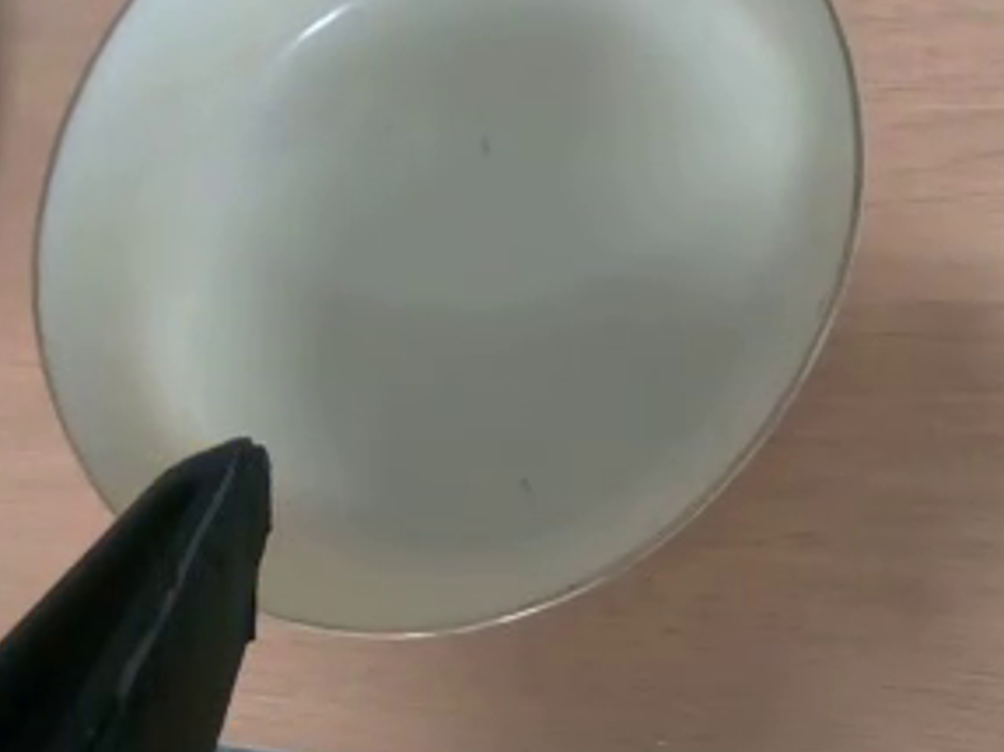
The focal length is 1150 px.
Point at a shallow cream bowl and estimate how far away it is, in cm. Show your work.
Location: (449, 250)
Endpoints: (36, 258), (848, 258)
Apparent size = 848 − 36 = 812 px
Actual size ≈ 13.5 cm
Depth = focal length × actual size ÷ apparent size = 1150 × 13.5 ÷ 812 = 19.1 cm
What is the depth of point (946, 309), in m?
0.180
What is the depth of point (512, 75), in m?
0.214
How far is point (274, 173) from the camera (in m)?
0.215
